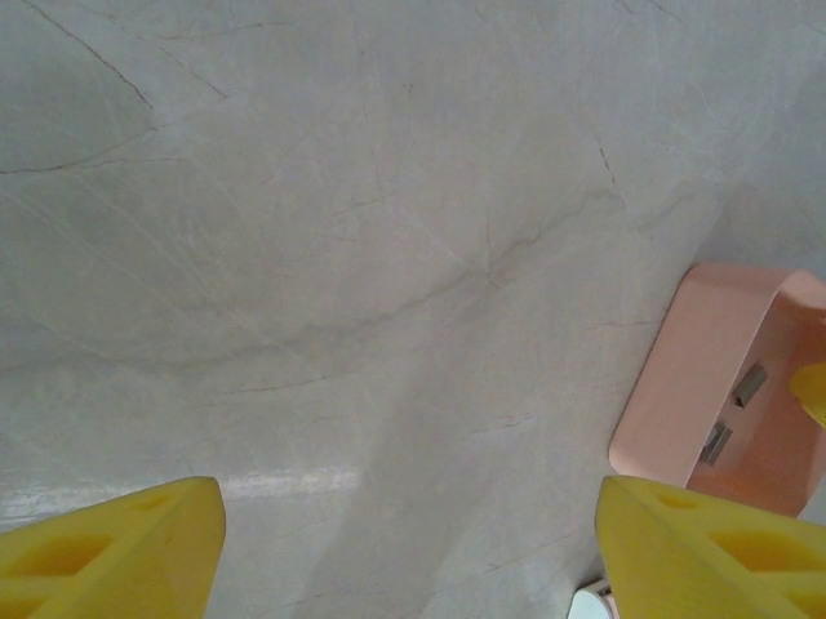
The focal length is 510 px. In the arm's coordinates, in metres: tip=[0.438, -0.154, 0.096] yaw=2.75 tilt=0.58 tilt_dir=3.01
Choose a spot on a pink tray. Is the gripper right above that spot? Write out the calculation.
Pink tray: pixel (736, 319)
Going straight down, the gripper lands at: (274, 365)
Error right in the image ~ 0.201 m
Error up in the image ~ -0.012 m, ignoring height (the point only appears above the landing spot because of the viewpoint)
Image right, in the arm's axes = (cos(yaw), sin(yaw)) = (cos(2.75), sin(2.75)) = (-0.924, 0.382)
Image up, in the arm's axes = (-sin(yaw), cos(yaw)) = (-0.382, -0.924)
Move = error right * image right + error up * image up = 0.201 * (-0.924, 0.382) + (-0.012) * (-0.382, -0.924) = (-0.181, 0.088) m
New position = tip + move = (0.438, -0.154) + (-0.181, 0.088) = (0.257, -0.066) m
Distance to move = sqrt((-0.181)**2 + 0.088**2) = 0.201 m
Lined up (within 0.02 m)? 0.201 >= 0.02, so no
